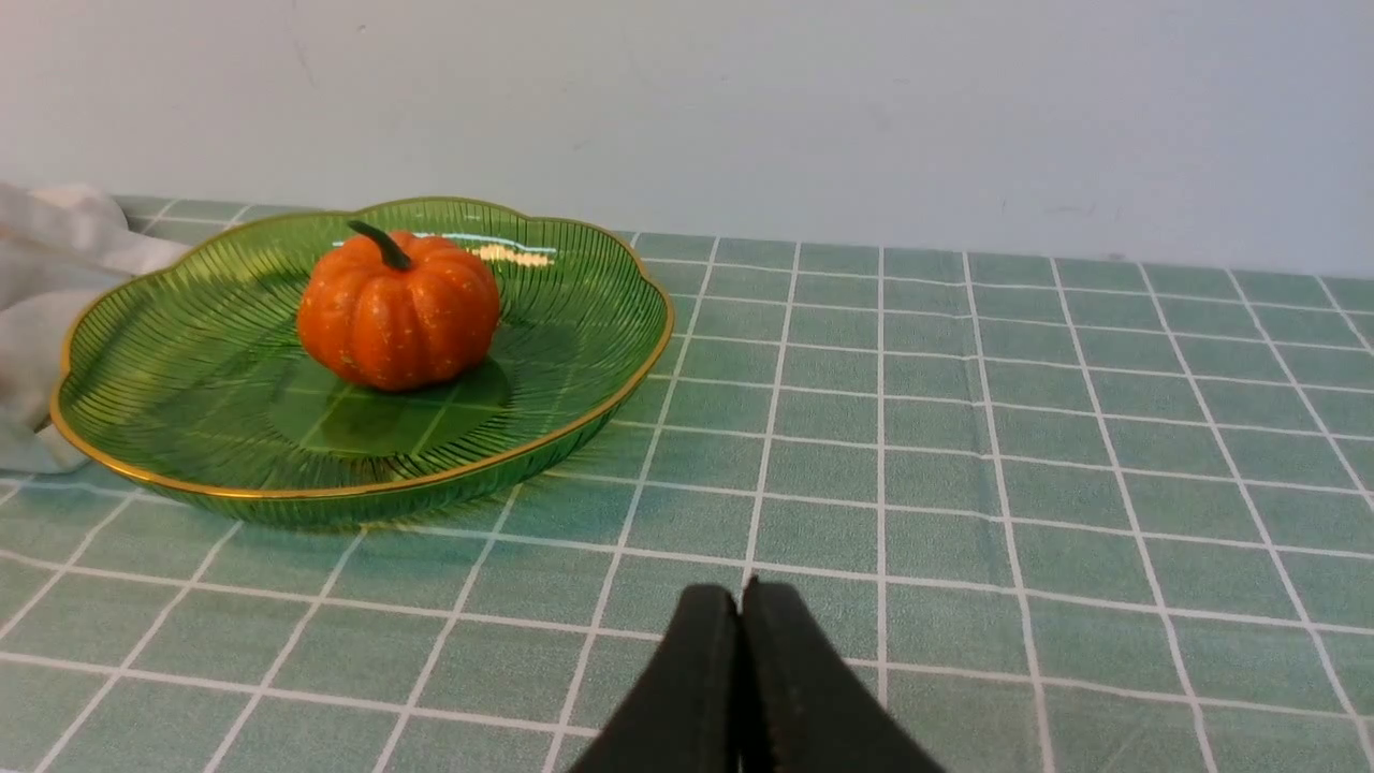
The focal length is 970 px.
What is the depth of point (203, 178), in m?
0.607
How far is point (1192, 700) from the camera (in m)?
0.292
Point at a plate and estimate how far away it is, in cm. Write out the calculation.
Position in the image: (354, 497)
Edge pixels: (53, 404), (673, 329)
Size in pixels = sqrt((673 - 53)**2 + (404 - 329)**2) = 625 px
True size ~ 23.6 cm
Distance from the camera = focal length * true size / size in pixels = 970 * 23.6 / 625 = 36.6 cm
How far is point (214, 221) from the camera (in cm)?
58.7
